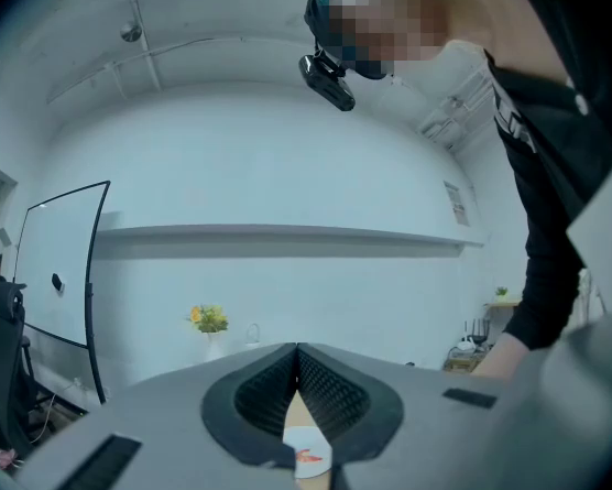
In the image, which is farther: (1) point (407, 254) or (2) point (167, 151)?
(1) point (407, 254)

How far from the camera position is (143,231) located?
67.2 cm

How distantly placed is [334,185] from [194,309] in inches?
37.99

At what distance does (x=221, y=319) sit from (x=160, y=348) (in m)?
0.530

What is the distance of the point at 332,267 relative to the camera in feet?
3.295

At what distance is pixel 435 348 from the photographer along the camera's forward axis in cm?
112.8

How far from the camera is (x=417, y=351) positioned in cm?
106.1

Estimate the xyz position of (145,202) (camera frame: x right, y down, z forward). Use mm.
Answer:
(-837, -250, 650)

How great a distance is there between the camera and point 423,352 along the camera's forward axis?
3.536ft

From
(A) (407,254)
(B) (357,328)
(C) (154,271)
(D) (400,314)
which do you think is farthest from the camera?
(A) (407,254)

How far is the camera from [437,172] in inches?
57.68

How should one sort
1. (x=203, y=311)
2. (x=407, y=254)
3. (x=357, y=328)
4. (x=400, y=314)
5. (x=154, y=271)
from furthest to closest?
(x=407, y=254), (x=400, y=314), (x=357, y=328), (x=154, y=271), (x=203, y=311)

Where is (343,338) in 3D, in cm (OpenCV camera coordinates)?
(24.2, 57.2, 91.9)

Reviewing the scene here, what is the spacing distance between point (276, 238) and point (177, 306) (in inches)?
26.68

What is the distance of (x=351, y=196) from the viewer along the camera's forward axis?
1.006 metres

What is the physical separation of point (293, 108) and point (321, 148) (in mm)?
442

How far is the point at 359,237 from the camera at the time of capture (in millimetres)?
1108

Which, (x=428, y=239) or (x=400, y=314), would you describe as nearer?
(x=400, y=314)

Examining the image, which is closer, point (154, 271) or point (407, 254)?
point (154, 271)

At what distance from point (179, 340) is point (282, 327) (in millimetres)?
581

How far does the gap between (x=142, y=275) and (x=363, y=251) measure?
1373 millimetres

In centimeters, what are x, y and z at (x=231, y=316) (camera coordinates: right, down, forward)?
(-39.5, 38.0, 78.1)

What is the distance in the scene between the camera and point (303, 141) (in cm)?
101.9
